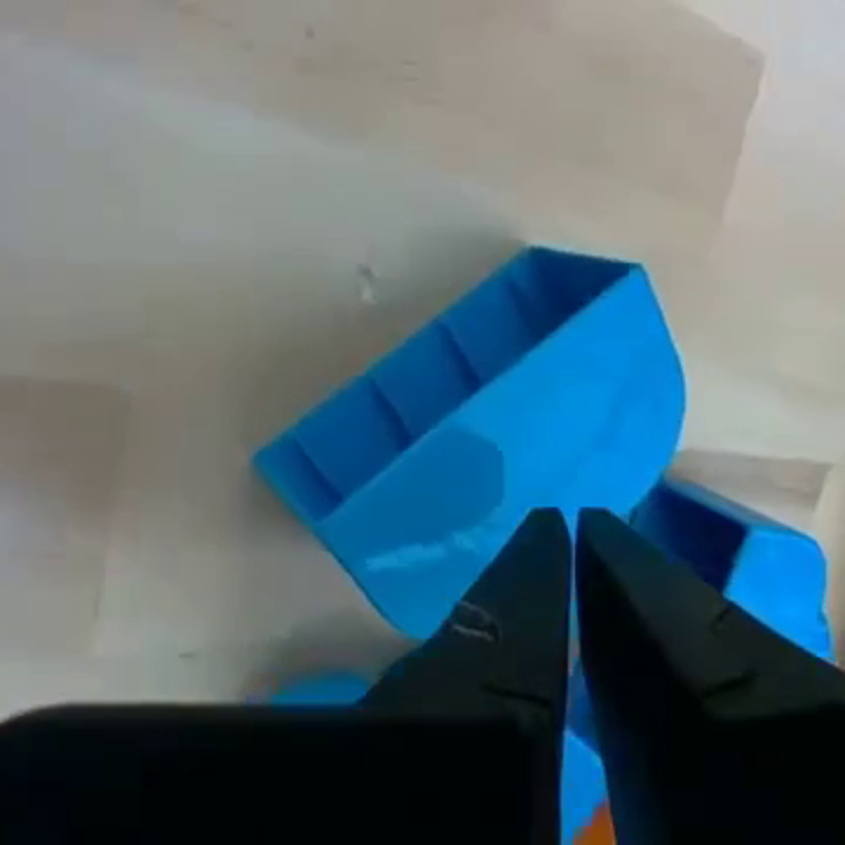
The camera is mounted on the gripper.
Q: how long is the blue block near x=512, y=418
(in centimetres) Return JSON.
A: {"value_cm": 6.3}
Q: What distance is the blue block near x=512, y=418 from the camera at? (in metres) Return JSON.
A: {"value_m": 0.114}
